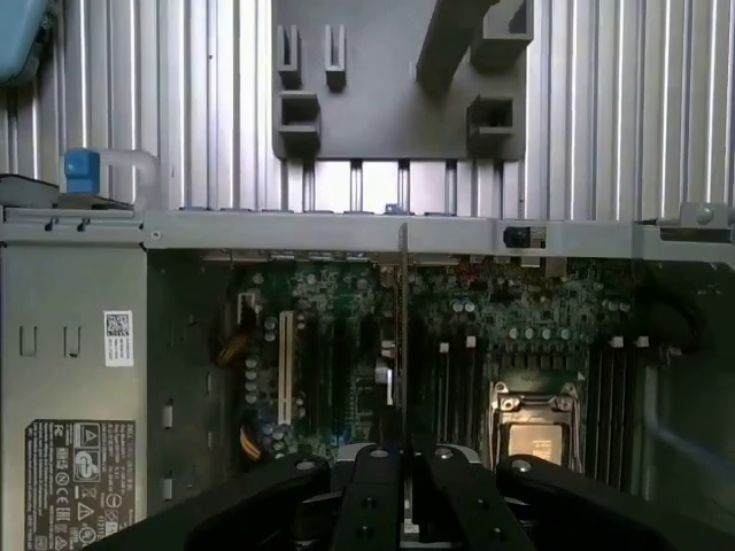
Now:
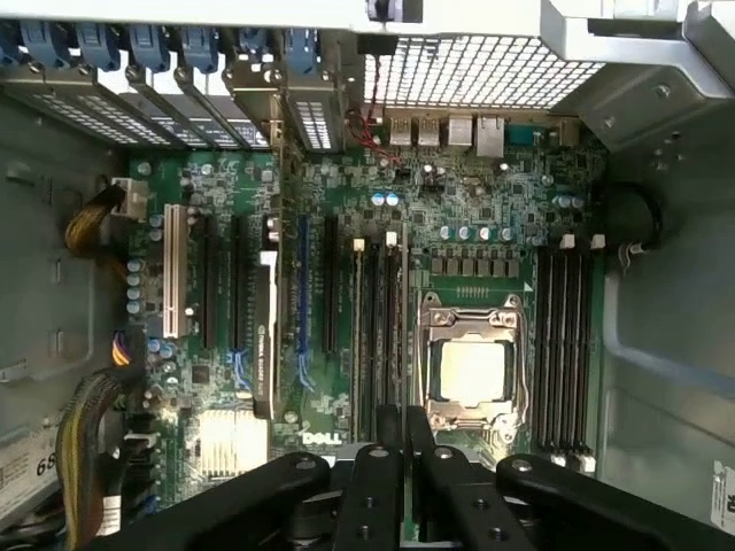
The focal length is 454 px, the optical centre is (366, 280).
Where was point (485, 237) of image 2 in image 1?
[547, 337]
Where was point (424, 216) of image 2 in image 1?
[494, 317]
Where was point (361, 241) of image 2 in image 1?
[446, 345]
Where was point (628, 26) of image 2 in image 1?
[690, 234]
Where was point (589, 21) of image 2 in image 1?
[661, 230]
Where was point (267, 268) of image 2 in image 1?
[385, 384]
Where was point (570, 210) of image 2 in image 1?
[617, 312]
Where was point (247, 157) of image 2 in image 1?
[345, 269]
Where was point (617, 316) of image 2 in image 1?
[657, 402]
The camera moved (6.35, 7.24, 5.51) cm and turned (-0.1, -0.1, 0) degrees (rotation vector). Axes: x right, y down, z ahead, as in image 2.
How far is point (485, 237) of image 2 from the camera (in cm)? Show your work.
Match in image 1: (547, 337)
Lens distortion: small
Without the rotation = (547, 337) rotated by (0.1, 0.1, 0) degrees = (548, 336)
Parallax in y = 336 − 237 = 99 px
Pixels from centre = 336 − 280 = 56 px
Depth = (focal length × move down − pixels from centre × move ahead) / parallax = (454 × 7.24 − 56 × 5.51) / 99 = (3286.96 − 308.56) / 99 = 2978.4 / 99 = 30.1 cm
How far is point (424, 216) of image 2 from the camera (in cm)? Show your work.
Match in image 1: (494, 317)
Lens distortion: small
Without the rotation = (494, 317) rotated by (0.1, 0.1, 0) degrees = (495, 316)
Parallax in y = 316 − 216 = 100 px
Pixels from centre = 316 − 280 = 36 px
Depth = (focal length × move down − pixels from centre × move ahead) / parallax = (454 × 7.24 − 36 × 5.51) / 100 = (3286.96 − 198.36) / 100 = 3088.6 / 100 = 30.9 cm
